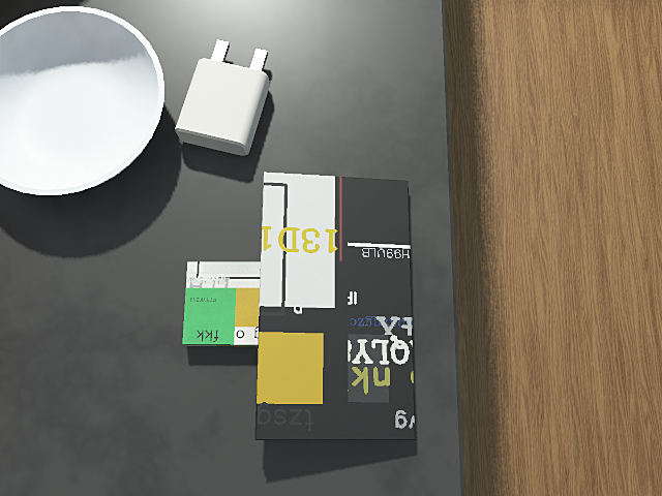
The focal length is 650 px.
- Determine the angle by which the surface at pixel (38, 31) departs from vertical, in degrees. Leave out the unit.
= 34
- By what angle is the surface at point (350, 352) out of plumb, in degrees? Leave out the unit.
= 81
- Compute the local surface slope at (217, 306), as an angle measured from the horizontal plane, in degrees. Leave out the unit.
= 0
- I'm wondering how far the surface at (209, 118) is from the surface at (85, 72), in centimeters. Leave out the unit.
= 8.1
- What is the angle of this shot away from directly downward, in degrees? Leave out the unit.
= 15
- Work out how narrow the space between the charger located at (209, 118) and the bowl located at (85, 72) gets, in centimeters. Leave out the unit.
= 0.9
